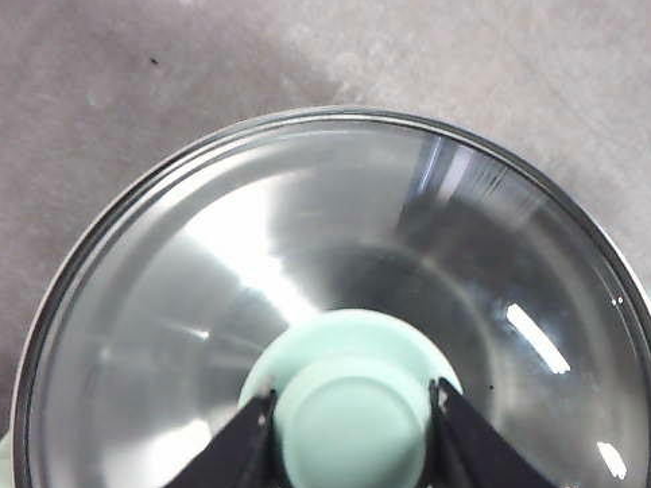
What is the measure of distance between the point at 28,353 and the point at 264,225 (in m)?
0.066

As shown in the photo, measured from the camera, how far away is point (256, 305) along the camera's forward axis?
16.8 centimetres

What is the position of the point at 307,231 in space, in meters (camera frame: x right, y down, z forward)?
(-0.005, -0.004, 0.168)

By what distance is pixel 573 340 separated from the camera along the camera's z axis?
0.157m

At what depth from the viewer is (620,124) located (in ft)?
1.038

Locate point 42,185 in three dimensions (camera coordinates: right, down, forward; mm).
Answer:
(-142, -29, 318)

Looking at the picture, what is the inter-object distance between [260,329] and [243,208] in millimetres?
33

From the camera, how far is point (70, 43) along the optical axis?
1.084 ft

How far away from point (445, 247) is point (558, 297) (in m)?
0.032

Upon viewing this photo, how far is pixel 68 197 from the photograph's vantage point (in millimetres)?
317

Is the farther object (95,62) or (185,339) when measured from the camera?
(95,62)

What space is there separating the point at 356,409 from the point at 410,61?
0.841 ft

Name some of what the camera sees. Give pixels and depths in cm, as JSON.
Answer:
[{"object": "lid", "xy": [341, 339], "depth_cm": 11.7}]

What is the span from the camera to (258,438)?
0.099m

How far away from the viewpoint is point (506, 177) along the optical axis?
162 millimetres

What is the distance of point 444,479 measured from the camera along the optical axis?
0.336 feet
